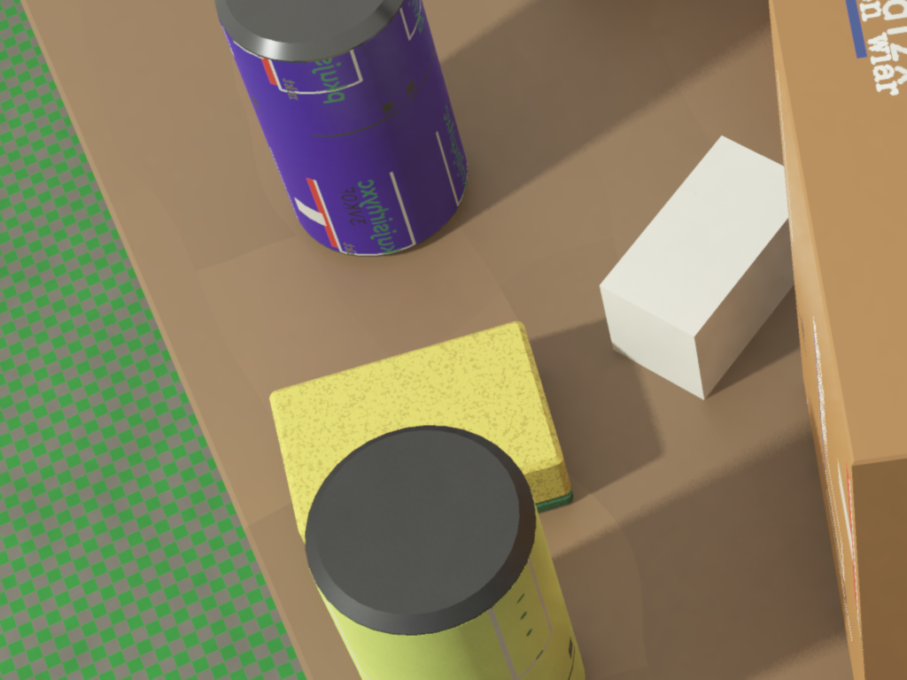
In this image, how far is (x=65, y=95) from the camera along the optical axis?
0.939 meters

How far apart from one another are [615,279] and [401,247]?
0.320 ft

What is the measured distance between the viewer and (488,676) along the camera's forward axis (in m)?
0.689

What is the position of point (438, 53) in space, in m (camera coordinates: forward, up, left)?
(0.918, 0.109, 0.006)

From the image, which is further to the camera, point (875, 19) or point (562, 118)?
point (562, 118)

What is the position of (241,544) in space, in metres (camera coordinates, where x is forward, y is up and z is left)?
(1.830, -0.156, 0.161)

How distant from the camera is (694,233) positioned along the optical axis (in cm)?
80.6

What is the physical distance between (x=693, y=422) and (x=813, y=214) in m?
0.217

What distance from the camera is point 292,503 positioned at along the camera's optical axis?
79.1 centimetres

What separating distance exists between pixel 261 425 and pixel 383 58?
0.466ft

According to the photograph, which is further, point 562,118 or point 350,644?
point 562,118

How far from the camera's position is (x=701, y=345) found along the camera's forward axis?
0.793 m

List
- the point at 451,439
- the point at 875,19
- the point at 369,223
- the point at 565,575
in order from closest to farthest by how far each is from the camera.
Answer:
the point at 875,19
the point at 451,439
the point at 565,575
the point at 369,223

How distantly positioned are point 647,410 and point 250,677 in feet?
3.277

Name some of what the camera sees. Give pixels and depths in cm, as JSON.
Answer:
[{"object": "block", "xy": [704, 270], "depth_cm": 79.7}]

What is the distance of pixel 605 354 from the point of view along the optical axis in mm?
835

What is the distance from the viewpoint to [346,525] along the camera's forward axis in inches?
26.60

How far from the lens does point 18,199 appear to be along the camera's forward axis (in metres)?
2.044
